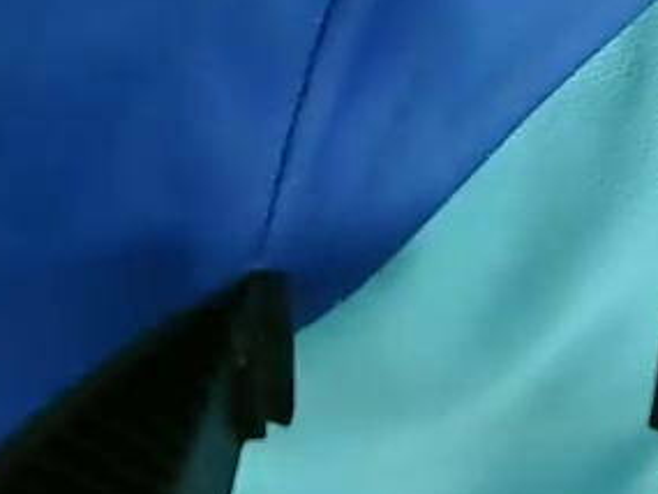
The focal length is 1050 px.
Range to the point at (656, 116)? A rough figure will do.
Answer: around 17 cm
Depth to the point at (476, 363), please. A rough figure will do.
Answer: around 17 cm
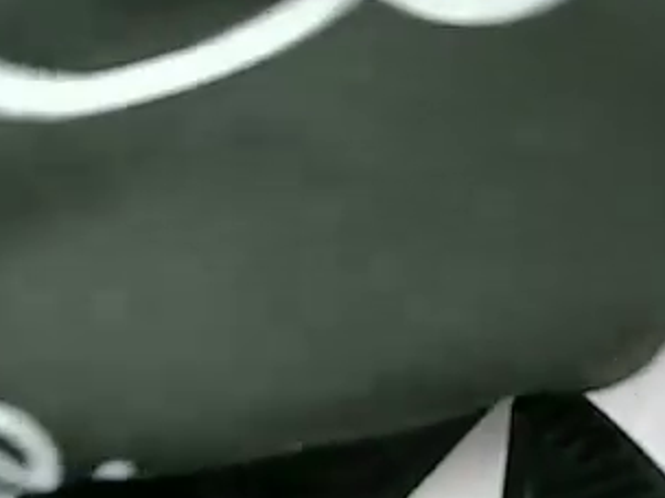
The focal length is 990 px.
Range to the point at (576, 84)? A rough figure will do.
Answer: around 11 cm
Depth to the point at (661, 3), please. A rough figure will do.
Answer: around 11 cm
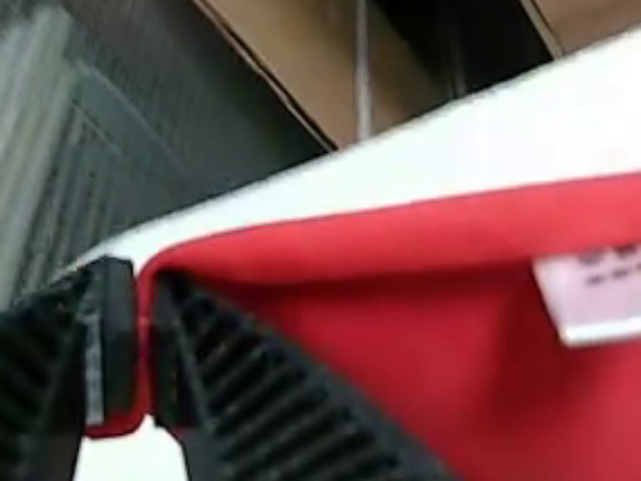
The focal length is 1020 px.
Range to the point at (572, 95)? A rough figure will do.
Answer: around 61 cm
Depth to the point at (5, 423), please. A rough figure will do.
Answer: around 10 cm
